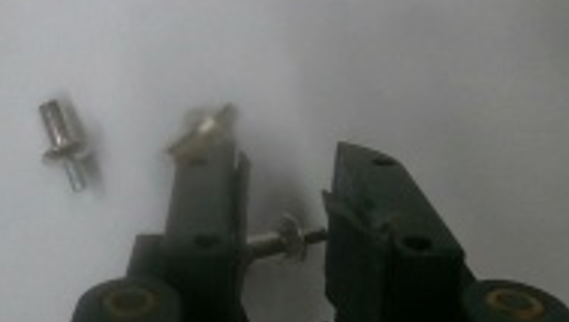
From where this photo was taken, how far away is the small metal pin at [290, 242]?
About 0.109 m.
What's the camera's distance to the spot at [31, 40]?
About 0.117 m.
Between the spot at [31, 40] and the spot at [37, 118], how far is it?
About 0.015 m.
Does the spot at [356, 133] sit beyond the 0.065 m mark from the camera?
Yes.
Please tell me the depth of the spot at [438, 61] as seen from the camera.
About 0.124 m.
If you stretched a string from the spot at [103, 16] straight to the small metal pin at [290, 242], how long would it be?
About 0.054 m.
Let me check the distance from the spot at [453, 94] to the spot at [7, 73].
About 0.082 m.
